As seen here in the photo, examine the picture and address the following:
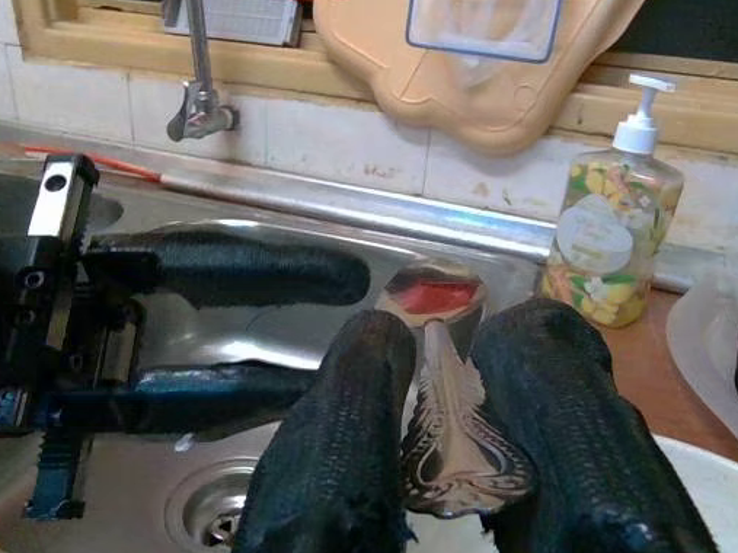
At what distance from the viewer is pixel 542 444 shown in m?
0.065

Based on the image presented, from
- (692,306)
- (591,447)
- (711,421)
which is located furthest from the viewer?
(692,306)

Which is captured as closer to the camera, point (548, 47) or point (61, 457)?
point (61, 457)

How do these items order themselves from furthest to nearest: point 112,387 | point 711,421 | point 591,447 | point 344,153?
point 344,153 > point 711,421 > point 112,387 > point 591,447

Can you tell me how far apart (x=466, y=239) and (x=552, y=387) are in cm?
50.4

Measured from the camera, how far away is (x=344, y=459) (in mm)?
62

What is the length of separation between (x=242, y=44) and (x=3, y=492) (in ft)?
1.622

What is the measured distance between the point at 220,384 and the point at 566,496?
11.5 centimetres

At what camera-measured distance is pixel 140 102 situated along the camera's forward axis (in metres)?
0.709

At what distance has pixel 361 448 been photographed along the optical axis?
0.063 m

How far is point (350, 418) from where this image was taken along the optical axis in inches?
2.63

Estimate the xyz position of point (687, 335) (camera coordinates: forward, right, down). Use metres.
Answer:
(0.402, 0.225, 0.042)

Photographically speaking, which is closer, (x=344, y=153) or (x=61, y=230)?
(x=61, y=230)

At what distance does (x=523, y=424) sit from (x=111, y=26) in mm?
788

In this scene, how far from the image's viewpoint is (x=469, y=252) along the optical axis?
1.787 ft

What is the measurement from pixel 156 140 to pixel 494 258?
442 mm

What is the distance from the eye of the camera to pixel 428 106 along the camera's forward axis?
1.840 feet

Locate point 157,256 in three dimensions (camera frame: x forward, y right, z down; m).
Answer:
(0.167, -0.059, -0.006)

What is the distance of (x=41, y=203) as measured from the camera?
0.553 feet

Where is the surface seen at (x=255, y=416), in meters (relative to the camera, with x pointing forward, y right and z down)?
(0.160, -0.031, 0.038)

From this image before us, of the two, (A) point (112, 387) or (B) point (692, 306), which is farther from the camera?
(B) point (692, 306)

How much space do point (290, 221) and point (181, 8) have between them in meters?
0.298

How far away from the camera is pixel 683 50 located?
53.0cm
